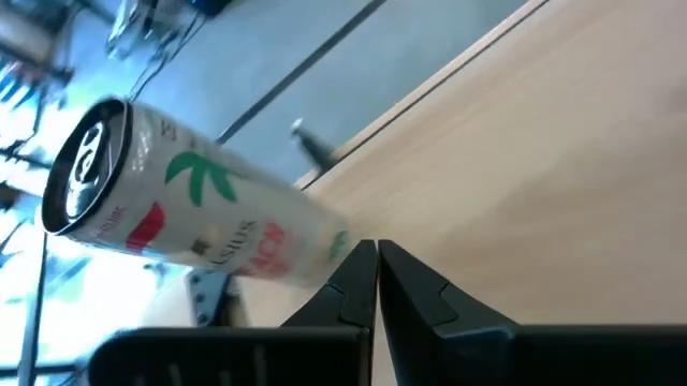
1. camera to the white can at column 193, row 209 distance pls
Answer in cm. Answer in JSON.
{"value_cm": 12.6}
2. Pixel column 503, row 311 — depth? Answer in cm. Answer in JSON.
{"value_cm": 17.9}
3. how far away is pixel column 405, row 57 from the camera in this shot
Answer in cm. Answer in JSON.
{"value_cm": 140.1}
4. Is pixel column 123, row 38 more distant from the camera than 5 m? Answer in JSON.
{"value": false}
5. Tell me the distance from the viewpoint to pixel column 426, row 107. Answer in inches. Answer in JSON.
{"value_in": 9.6}
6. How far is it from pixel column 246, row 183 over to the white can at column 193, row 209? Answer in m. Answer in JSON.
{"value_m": 0.026}
